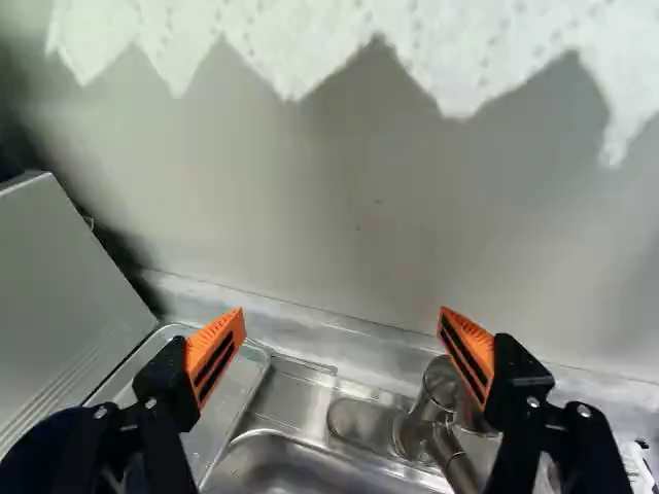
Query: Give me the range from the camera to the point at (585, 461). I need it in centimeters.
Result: 8.1 cm.
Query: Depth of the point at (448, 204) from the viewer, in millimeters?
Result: 242 mm.
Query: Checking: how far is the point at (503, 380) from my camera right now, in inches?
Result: 4.4 in.
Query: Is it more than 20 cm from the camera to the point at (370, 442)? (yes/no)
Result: Yes.
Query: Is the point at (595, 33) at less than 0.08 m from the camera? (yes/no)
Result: No.
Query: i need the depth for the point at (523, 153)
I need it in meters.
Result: 0.200 m.
